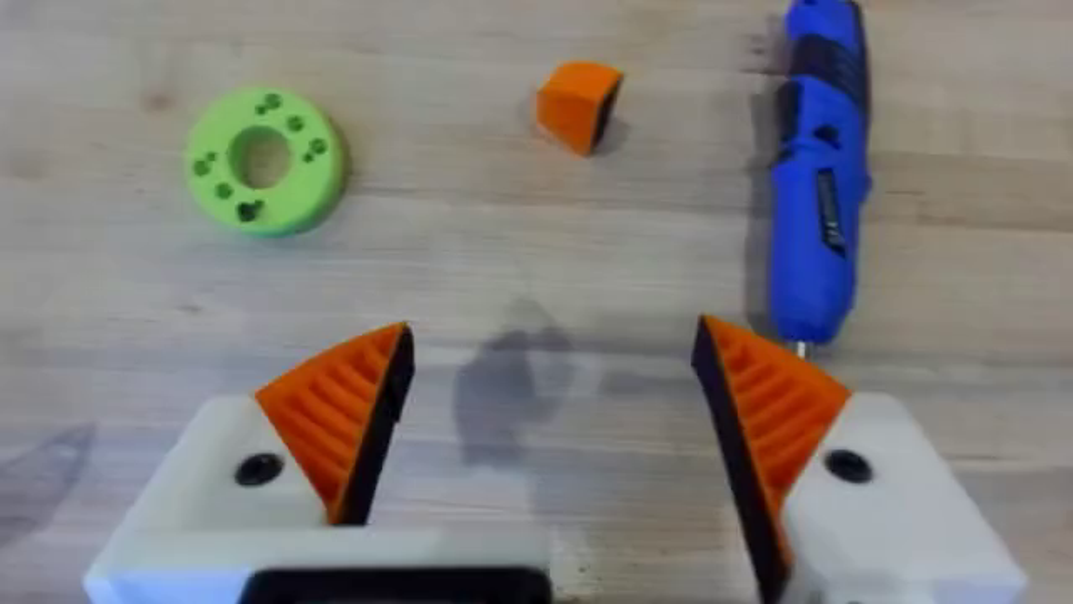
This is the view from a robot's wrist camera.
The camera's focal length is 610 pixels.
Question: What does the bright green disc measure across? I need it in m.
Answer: 0.092 metres

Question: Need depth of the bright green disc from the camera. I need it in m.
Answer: 0.356 metres

